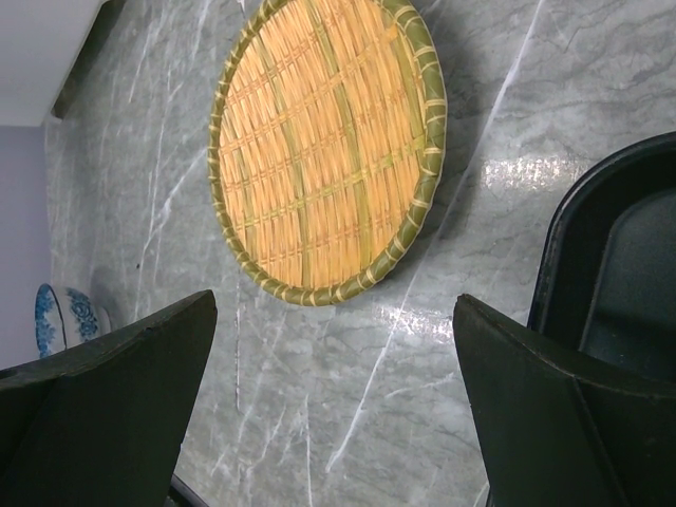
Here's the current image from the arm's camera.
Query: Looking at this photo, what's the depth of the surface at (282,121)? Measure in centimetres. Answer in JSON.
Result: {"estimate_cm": 25.4}
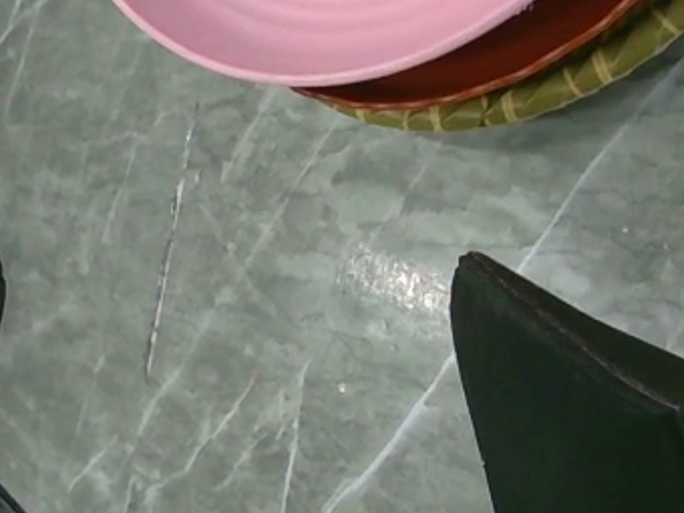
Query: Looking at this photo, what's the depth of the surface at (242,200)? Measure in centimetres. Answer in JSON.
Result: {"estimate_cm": 28.2}
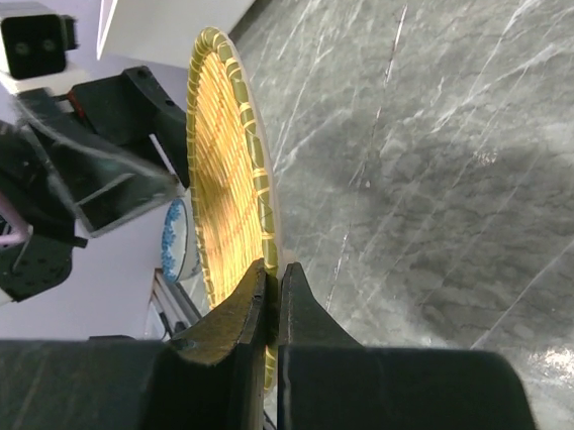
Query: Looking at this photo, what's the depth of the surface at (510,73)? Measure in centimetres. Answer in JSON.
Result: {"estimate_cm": 22.3}
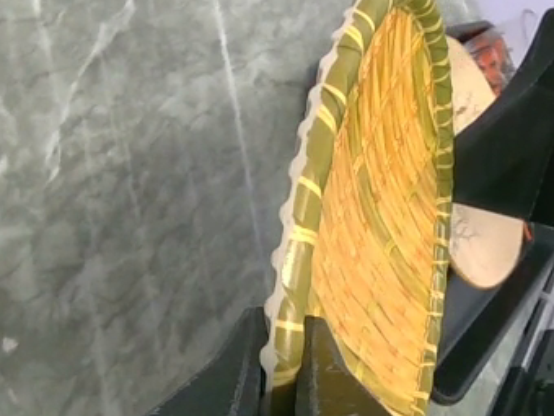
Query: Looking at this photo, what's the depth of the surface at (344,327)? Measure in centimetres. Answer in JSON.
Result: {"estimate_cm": 19.0}
